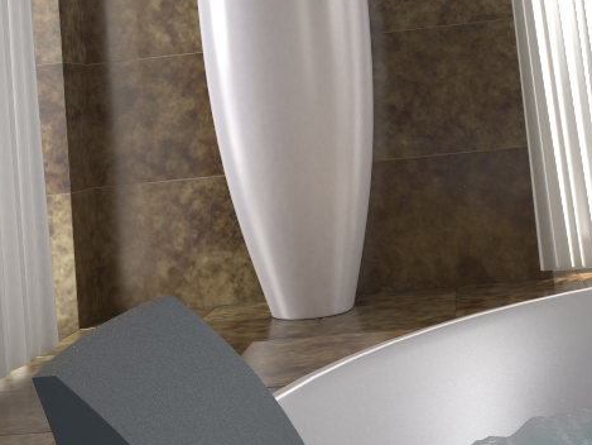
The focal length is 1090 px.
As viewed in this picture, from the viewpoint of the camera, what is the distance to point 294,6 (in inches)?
105

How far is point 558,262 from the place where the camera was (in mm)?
3018

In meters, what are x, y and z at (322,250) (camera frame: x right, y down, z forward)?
(0.07, 0.06, 2.81)

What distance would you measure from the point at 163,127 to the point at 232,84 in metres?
0.51

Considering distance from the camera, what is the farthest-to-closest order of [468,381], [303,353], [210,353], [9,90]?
[9,90]
[303,353]
[468,381]
[210,353]

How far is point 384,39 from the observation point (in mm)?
3087

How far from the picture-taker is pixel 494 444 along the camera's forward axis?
55.0 inches

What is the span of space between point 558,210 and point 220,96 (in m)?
0.96

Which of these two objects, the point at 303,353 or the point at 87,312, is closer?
the point at 303,353

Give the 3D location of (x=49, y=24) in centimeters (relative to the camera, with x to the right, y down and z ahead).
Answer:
(-69, -54, 302)

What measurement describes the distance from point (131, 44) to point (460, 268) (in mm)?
1131

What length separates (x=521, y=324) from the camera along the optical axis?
1.55m

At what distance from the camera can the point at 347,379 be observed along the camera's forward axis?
52.1 inches

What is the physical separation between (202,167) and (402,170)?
57 cm

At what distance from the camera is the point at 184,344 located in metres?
1.05

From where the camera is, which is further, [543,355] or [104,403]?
[543,355]

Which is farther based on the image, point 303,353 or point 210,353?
point 303,353

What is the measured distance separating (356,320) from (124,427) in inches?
78.0

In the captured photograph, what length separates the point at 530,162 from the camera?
302cm

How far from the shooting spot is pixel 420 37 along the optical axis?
3072 millimetres

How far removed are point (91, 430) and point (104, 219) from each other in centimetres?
249

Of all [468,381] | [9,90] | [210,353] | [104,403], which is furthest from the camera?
[9,90]

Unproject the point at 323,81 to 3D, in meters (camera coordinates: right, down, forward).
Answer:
(0.07, -0.34, 2.72)
